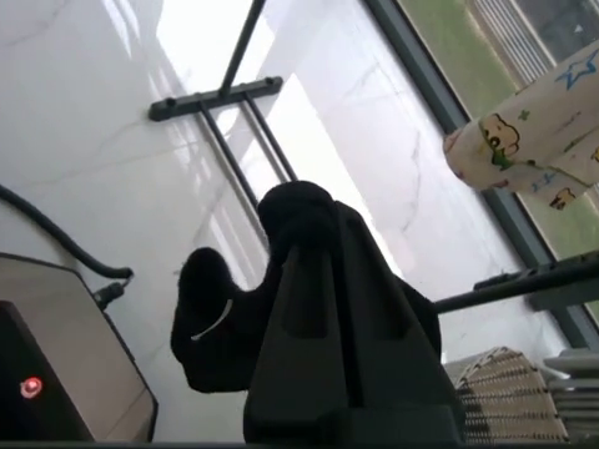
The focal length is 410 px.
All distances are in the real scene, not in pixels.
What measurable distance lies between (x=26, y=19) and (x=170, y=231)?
60.4cm

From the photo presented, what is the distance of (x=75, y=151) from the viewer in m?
0.900

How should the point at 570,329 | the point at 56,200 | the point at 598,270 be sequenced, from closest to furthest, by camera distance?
the point at 598,270
the point at 56,200
the point at 570,329

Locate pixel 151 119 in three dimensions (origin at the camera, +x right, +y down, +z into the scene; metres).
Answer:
(-0.367, -0.262, 0.994)

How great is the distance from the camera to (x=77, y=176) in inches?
35.10

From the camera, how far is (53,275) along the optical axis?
1.983 ft

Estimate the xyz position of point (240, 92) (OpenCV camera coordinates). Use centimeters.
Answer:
(-17.2, -38.5, 117.3)

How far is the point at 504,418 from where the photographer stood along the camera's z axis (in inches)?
28.05

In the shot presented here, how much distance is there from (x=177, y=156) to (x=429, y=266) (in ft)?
2.768

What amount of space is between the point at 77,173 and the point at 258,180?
44.1cm

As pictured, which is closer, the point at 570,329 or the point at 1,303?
the point at 1,303

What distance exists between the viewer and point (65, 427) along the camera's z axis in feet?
1.817

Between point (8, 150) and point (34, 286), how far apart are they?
1.383 ft

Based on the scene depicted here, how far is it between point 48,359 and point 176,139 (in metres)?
0.604

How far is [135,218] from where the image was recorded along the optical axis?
0.923 meters

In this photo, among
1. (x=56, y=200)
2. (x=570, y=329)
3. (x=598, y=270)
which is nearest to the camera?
(x=598, y=270)

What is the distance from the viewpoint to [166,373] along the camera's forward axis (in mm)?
862

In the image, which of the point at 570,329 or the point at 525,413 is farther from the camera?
the point at 570,329

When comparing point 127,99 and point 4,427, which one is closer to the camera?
point 4,427

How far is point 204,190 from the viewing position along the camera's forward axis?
1.004 m

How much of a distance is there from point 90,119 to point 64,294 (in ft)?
1.622

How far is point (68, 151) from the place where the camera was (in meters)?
0.891

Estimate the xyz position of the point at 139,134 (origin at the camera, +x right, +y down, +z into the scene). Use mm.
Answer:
(-386, -218, 964)
